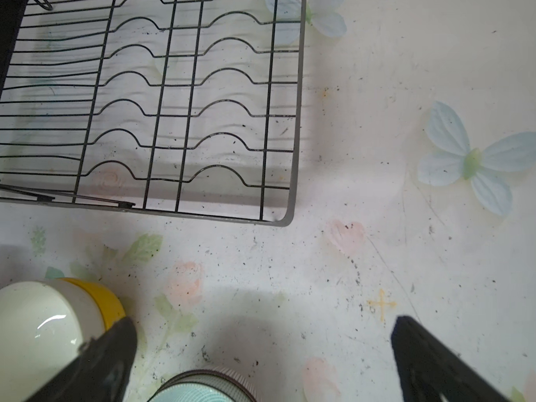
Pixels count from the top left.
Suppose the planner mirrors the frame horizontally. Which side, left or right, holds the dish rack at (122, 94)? right
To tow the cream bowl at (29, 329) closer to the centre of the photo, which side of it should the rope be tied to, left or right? right
